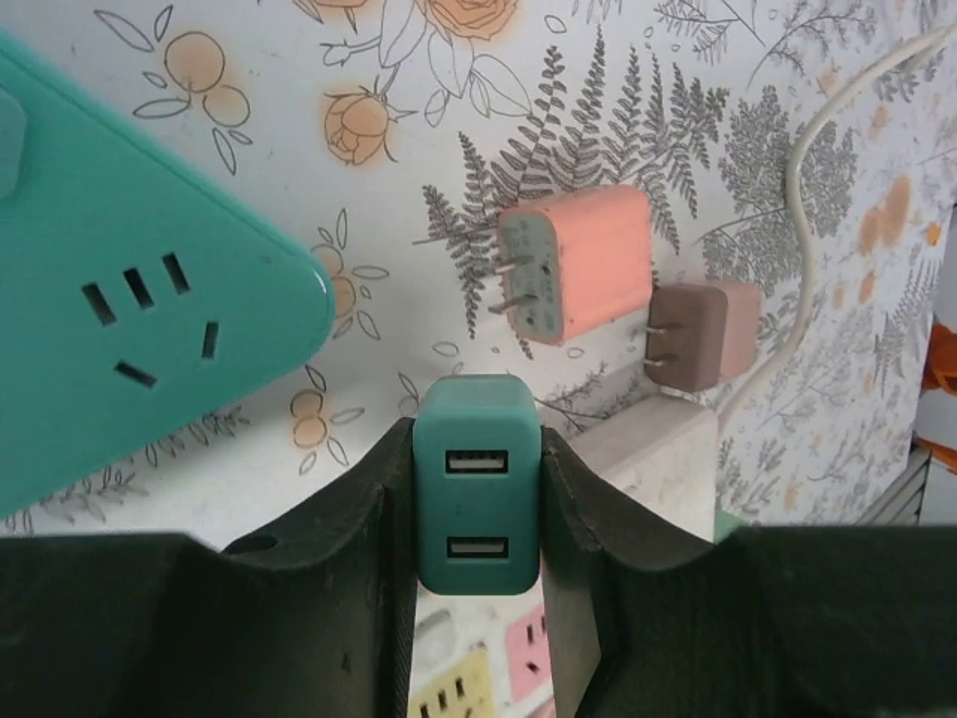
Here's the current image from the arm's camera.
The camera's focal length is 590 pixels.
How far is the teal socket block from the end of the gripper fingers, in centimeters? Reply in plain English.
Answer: From the fingertips, the distance to the teal socket block comes to 8.3 cm.
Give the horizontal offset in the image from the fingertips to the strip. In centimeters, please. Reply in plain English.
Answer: The side offset from the fingertips to the strip works out to 0.3 cm left.
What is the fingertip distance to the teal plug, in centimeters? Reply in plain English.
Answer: From the end effector fingertips to the teal plug it is 3.3 cm.
